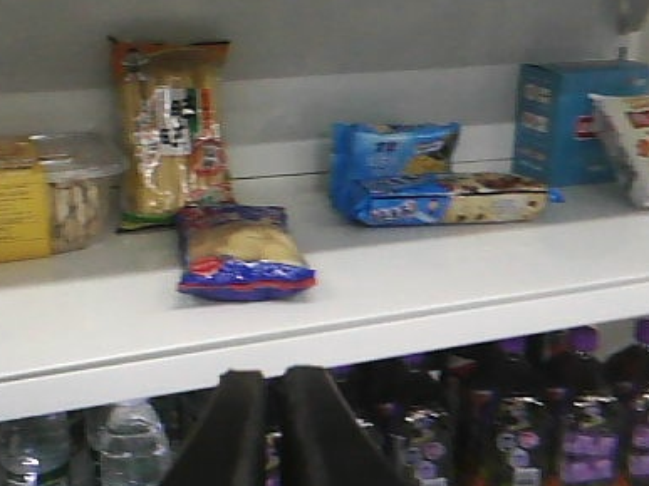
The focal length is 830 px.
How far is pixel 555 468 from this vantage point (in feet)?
2.970

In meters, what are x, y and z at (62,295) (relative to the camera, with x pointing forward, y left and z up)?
(0.707, 0.226, -0.046)

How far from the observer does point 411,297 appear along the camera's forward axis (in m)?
0.735

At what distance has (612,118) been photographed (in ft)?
3.378

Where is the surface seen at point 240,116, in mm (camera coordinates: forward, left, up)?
(968, 98, 149)

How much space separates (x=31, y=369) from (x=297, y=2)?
54.5 centimetres

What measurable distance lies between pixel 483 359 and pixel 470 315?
18.2 cm

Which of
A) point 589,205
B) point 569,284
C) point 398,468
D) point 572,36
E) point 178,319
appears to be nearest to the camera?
point 178,319

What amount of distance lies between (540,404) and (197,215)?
0.402 m

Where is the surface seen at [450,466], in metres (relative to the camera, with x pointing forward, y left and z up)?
(0.872, -0.129, -0.230)

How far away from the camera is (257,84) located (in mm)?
964

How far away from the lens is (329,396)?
10.7 centimetres

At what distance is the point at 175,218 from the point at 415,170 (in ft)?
0.962

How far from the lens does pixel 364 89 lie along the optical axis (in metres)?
1.024

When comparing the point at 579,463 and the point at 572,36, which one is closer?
the point at 579,463

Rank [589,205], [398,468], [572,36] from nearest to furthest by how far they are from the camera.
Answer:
[398,468] < [589,205] < [572,36]

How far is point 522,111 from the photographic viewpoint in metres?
1.114

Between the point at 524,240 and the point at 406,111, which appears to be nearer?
the point at 524,240

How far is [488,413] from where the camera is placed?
2.870ft

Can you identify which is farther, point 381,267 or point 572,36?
point 572,36

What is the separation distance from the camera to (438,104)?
107.5cm

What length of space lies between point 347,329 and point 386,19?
1.544 ft

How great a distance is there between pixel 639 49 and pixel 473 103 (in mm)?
246
